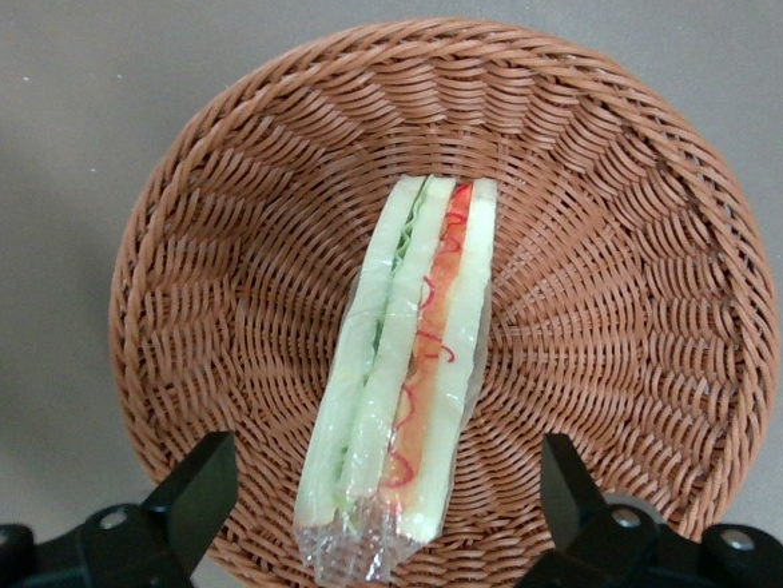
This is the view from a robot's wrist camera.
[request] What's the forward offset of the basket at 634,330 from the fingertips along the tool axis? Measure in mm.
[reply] 101
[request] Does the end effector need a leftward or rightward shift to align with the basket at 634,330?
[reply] right
